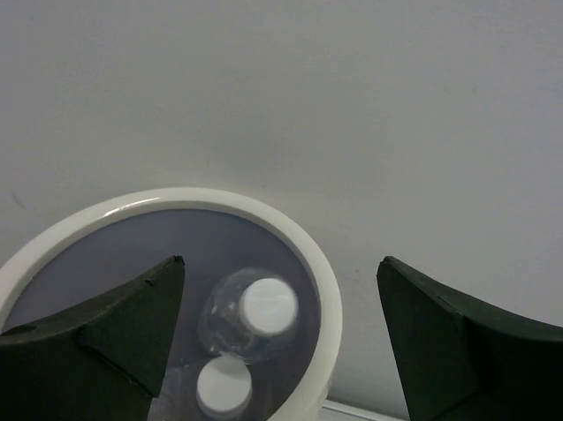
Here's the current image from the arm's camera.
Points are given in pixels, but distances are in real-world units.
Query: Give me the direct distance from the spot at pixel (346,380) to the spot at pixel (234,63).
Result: 16.8 inches
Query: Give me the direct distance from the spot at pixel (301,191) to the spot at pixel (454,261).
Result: 6.6 inches
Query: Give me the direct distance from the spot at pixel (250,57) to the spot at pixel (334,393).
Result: 17.7 inches
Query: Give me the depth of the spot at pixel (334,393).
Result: 19.2 inches
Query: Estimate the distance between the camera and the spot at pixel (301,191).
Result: 13.3 inches
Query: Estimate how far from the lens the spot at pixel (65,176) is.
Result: 15.6 inches
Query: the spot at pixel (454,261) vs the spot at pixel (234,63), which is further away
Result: The spot at pixel (454,261)
